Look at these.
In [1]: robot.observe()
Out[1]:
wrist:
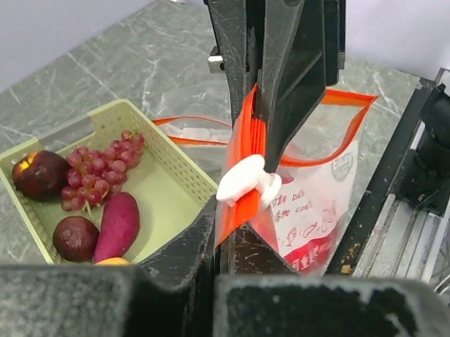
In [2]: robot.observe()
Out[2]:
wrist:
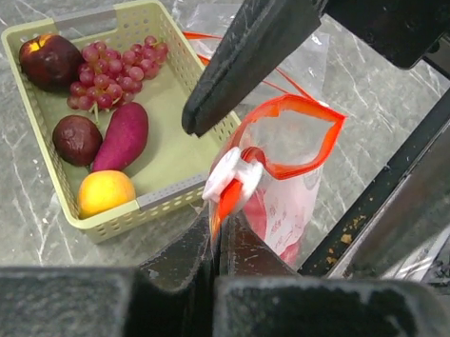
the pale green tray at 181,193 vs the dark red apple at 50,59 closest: pale green tray
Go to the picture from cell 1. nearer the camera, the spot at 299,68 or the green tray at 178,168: spot at 299,68
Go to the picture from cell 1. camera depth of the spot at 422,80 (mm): 760
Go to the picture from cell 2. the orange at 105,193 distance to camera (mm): 401
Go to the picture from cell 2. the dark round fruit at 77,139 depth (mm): 442
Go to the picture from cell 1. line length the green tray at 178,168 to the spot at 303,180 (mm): 355
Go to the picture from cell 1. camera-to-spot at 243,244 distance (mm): 95
